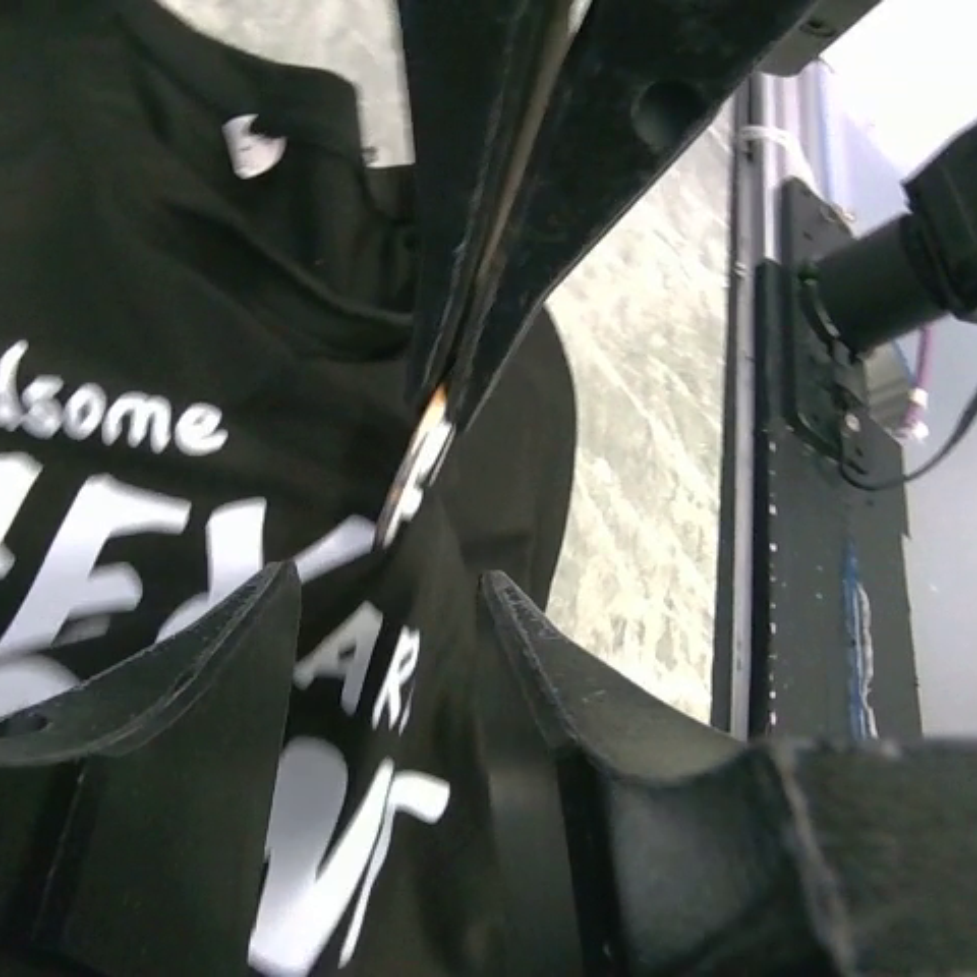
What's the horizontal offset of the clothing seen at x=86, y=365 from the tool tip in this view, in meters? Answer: Left by 0.078 m
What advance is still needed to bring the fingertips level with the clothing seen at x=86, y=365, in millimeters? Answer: Approx. 69 mm
